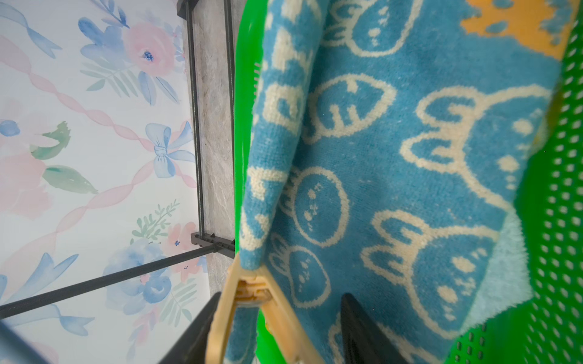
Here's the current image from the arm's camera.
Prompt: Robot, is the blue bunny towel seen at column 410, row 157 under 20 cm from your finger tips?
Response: Yes

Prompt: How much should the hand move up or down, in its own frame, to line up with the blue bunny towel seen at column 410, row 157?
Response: Up by 5.4 cm

